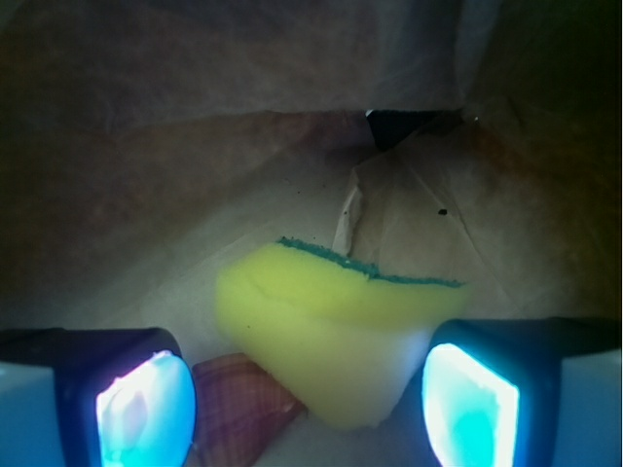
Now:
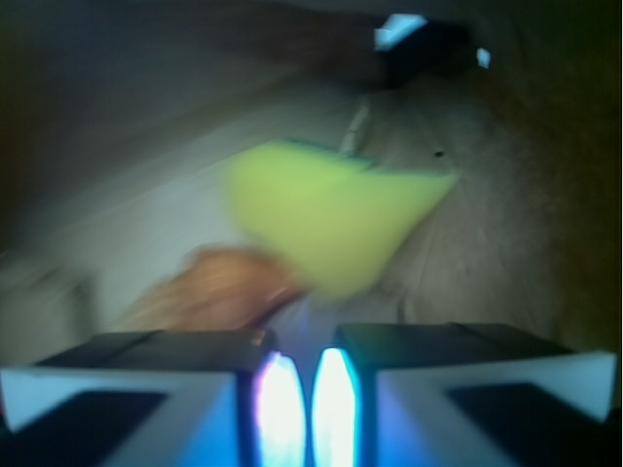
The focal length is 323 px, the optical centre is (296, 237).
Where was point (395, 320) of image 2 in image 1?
hidden
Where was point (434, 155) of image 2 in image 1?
[437, 213]
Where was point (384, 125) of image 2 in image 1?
[380, 191]
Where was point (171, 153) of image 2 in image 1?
[163, 251]
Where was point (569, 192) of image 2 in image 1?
[590, 240]
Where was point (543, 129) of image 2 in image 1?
[552, 178]
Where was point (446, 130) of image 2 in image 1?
[446, 187]
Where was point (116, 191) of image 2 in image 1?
[112, 298]
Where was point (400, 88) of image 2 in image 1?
[390, 149]
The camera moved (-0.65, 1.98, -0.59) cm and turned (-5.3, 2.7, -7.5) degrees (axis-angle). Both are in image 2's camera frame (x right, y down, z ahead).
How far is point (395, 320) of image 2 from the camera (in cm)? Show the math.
Match in image 1: hidden, so can't triangulate
Estimated depth: about 11.8 cm
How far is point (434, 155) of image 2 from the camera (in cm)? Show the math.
Match in image 1: (437, 213)
Lens distortion: small
Corrected for the turn = (437, 213) rotated by (5.3, -2.7, 7.5) degrees = (424, 201)
Disparity in y = 201 - 155 = 46 px
Pixels from centre = 201 - 237 = -36 px
Depth = (focal length * move down - pixels from centre * move ahead) / disparity = (323 * 1.98 - (-36) * (-0.59)) / 46 = (639.54 - 21.24) / 46 = 618.3 / 46 = 13.4 cm
